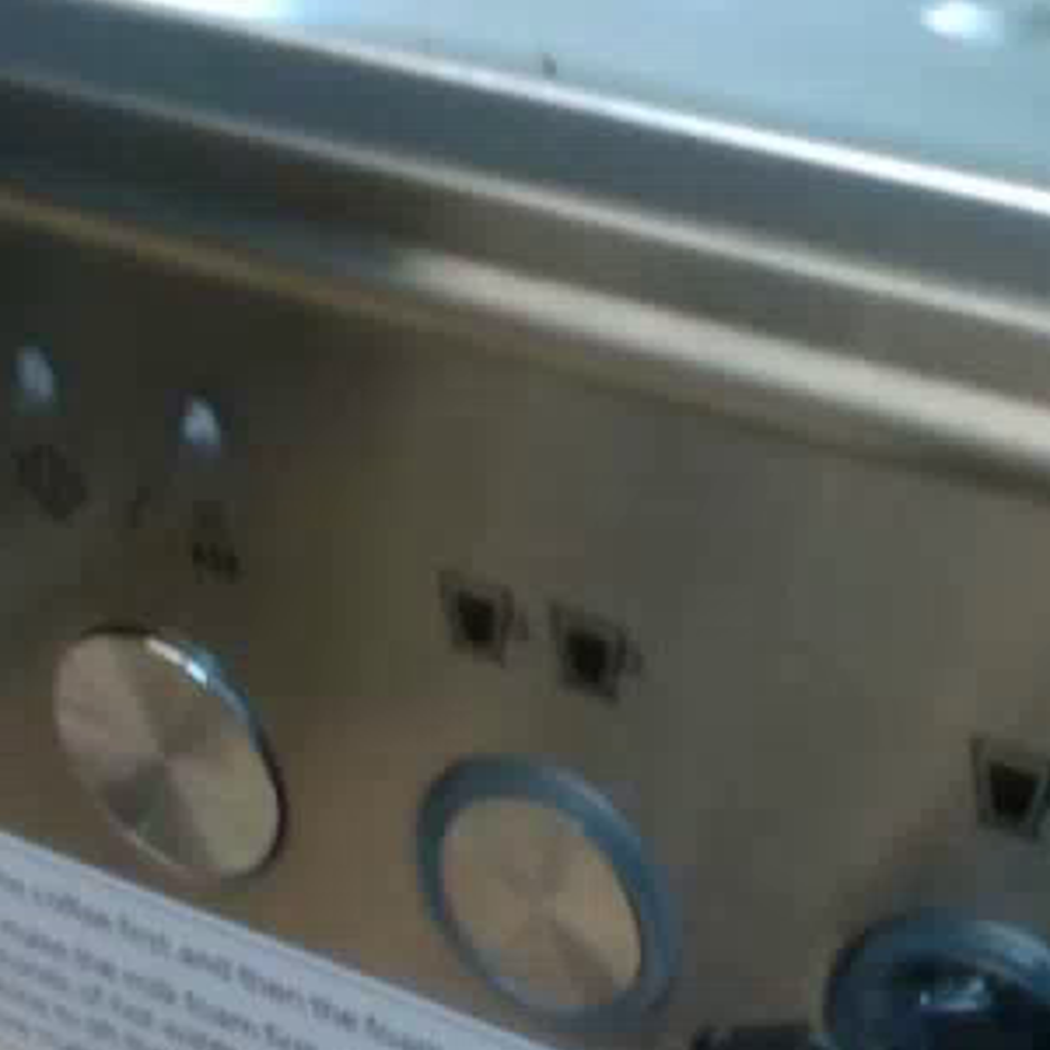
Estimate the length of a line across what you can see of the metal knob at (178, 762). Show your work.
Actual size: about 1.9 cm
Edges: (86, 639), (258, 868)
Size in pixels = sqrt((258 - 86)^2 + (868 - 639)^2) = 286 px
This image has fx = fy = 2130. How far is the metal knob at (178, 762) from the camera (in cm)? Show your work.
Distance from the camera = focal length * actual size / size in pixels = 2130 * 1.9 / 286 = 14.2 cm
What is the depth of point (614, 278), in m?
0.113
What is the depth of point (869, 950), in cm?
12.5
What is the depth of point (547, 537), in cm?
12.2
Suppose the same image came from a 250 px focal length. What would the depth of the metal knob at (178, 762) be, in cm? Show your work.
Distance from the camera = focal length * actual size / size in pixels = 250 * 1.9 / 286 = 1.7 cm
